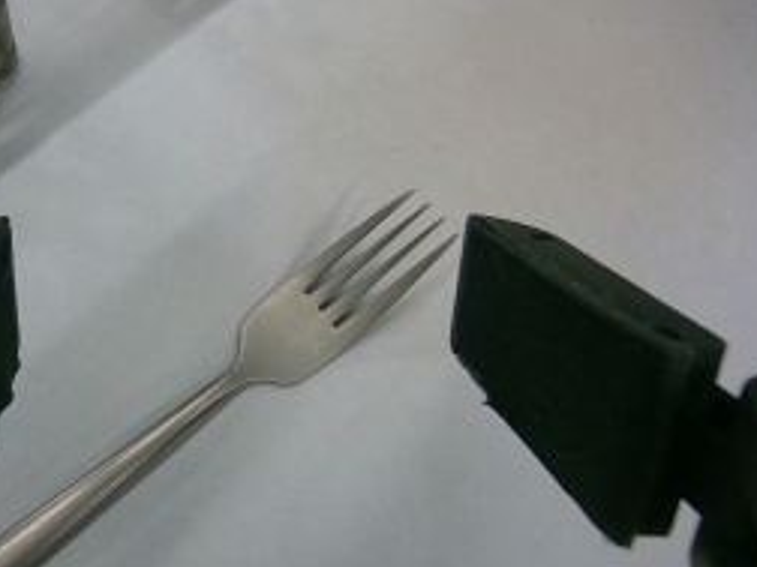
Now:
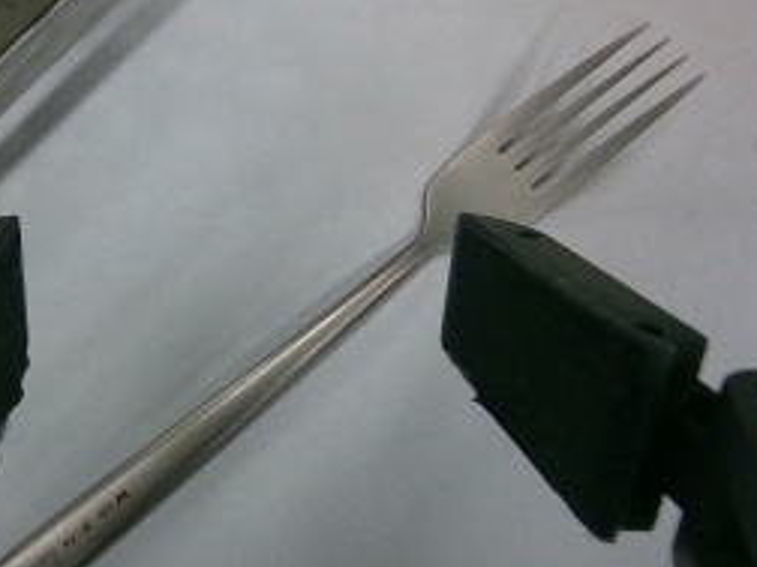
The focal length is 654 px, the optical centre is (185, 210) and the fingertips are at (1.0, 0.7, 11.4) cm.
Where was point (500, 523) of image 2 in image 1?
out of view
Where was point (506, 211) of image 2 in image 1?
[310, 345]
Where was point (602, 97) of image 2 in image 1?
[389, 250]
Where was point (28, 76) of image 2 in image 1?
out of view
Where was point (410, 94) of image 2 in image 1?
[233, 238]
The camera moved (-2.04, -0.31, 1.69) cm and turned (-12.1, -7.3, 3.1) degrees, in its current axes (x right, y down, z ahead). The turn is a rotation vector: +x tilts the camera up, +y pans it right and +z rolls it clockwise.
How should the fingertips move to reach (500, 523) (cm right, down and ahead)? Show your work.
Same point in image 1: out of view, so can't triangulate
Depth by eye ~ 14.4 cm
Right of the camera = (x - centre x) * depth / focal length = (500 - 185) * 14.4 / 654 = 6.9 cm
Down from the camera = (y - centre y) * depth / focal length = (523 - 210) * 14.4 / 654 = 6.9 cm
From the fingertips = (right, down, depth) - fingertips = (6.9, 6.9, 14.4) - (1.0, 0.7, 11.4) = (5.9, 6.2, 3.0) cm
If I closed now, would that point be between the fingertips? no
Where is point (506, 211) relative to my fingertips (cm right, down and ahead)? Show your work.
Same point in image 1: (310, 345)
Lens distortion: small
Without the rotation = (310, 345) rotated by (12.1, 7.3, -3.1) degrees = (399, 198)
Parallax in x = 399 - 506 = -107 px
Pixels from centre = 399 - 185 = 214 px
Depth = (focal length * move right - pixels from centre * move ahead) / parallax = (654 * (-2.04) - 214 * 1.69) / (-107) = (-1334.16 - 361.66) / (-107) = -1695.82 / (-107) = 15.8 cm
Right of the camera = (x - centre x) * depth / focal length = (506 - 185) * 15.8 / 654 = 7.8 cm
Down from the camera = (y - centre y) * depth / focal length = (211 - 210) * 15.8 / 654 = 0.0 cm
From the fingertips = (right, down, depth) - fingertips = (7.8, 0.0, 15.8) - (1.0, 0.7, 11.4) = (6.8, -0.7, 4.4) cm
If I closed now, would that point be between the fingertips? no
